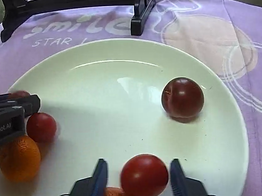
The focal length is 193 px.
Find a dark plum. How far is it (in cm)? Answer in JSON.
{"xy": [182, 99], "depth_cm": 16.7}
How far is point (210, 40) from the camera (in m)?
0.265
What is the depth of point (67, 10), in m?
0.384
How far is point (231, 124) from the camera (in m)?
0.157
